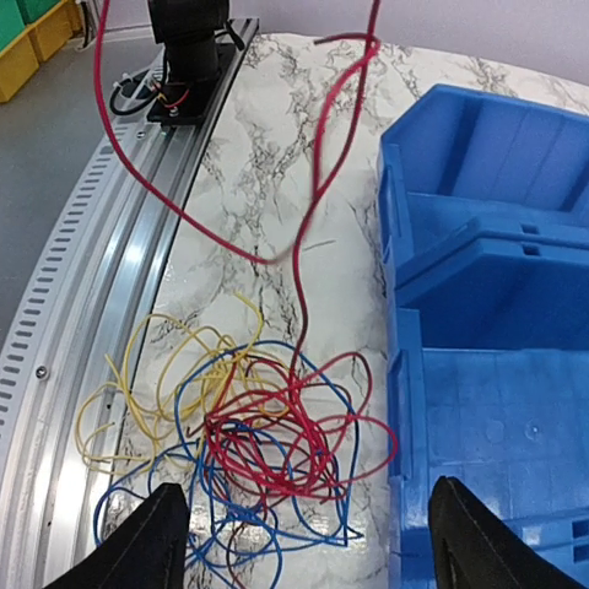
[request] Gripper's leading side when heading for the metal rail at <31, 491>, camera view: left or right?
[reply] left
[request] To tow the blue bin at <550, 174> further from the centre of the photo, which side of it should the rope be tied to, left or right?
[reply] right
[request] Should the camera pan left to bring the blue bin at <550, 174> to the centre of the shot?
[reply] no
